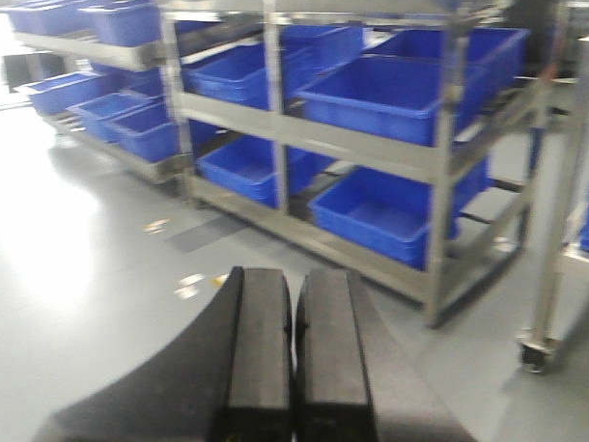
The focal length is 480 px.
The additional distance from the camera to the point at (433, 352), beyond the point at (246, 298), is 1.34 m.
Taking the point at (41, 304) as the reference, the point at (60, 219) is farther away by 0.59 m.
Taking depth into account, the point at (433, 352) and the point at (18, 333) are 1.34 m apart.
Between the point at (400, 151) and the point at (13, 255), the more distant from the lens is the point at (13, 255).
